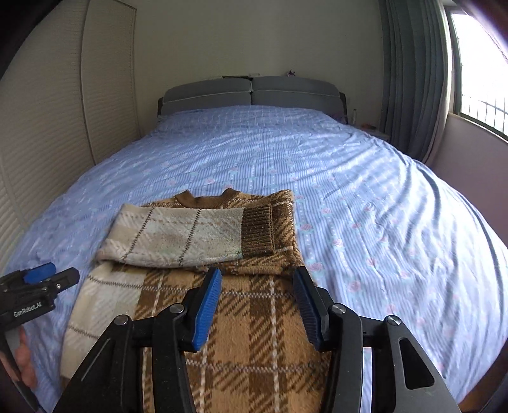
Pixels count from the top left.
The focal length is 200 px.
Could you tell me whether the brown ribbed cuff at pixel (x=256, y=220) would fit into a gap 7 cm wide? -> yes
Given the brown ribbed cuff at pixel (x=256, y=220) and the grey headboard at pixel (x=272, y=91), return the one closer to the camera. -> the brown ribbed cuff
